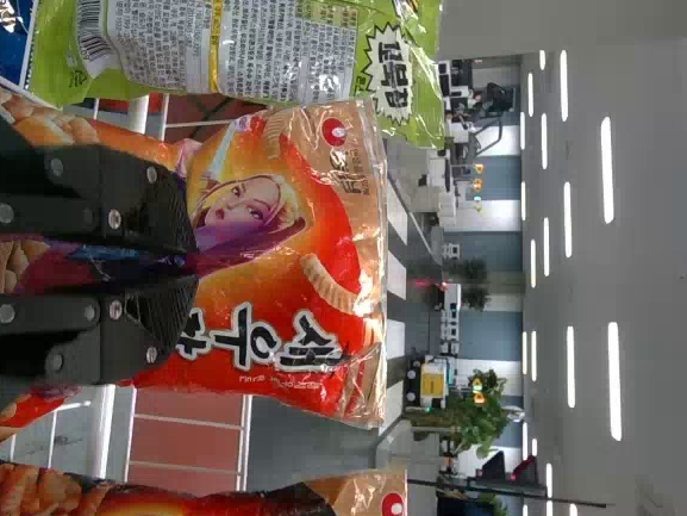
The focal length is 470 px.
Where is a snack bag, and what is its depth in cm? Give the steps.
Pixel: (123, 38)
Edges: (37, 28), (436, 74)
Apparent span = √((436 - 37)² + (74 - 28)²) = 402 px
Physical span ≈ 22.4 cm
Depth = focal length × physical span / apparent span = 470 × 22.4 / 402 = 26.2 cm
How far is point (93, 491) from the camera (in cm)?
21.9
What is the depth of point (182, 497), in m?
0.220
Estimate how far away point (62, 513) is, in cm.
21.0
